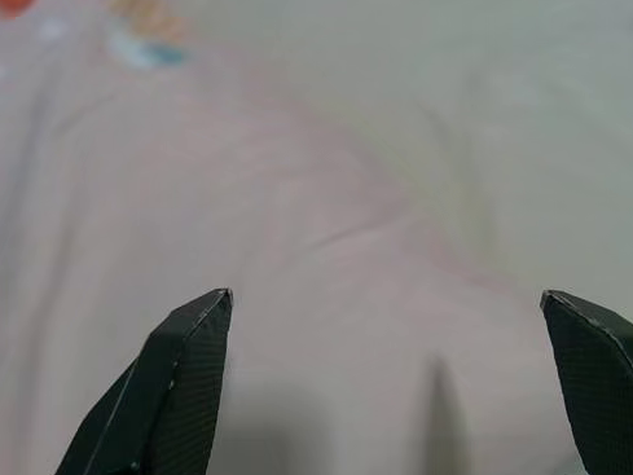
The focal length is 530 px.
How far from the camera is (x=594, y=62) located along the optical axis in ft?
1.231

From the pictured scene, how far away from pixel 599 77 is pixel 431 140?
0.136 metres

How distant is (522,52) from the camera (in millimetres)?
390

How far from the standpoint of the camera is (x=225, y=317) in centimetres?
11.3

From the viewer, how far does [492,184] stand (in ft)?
1.107

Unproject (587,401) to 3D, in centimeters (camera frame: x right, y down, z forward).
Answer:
(4.8, 2.9, 9.1)

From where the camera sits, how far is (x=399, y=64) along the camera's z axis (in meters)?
0.401

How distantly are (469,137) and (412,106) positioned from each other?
4.8 cm

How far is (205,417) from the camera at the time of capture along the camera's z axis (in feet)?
0.300

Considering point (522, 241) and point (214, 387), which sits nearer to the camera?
point (214, 387)

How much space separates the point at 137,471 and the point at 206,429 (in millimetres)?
23

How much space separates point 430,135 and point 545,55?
0.117 meters

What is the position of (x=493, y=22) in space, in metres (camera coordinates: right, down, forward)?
(0.141, -0.171, 0.409)

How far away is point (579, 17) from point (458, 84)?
0.117 meters

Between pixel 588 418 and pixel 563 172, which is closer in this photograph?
pixel 588 418

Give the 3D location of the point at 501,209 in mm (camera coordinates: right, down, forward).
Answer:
(117, -18, 326)

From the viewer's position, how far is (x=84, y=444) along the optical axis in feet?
0.236

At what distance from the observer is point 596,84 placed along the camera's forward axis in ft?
1.200

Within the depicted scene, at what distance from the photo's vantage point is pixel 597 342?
85 mm
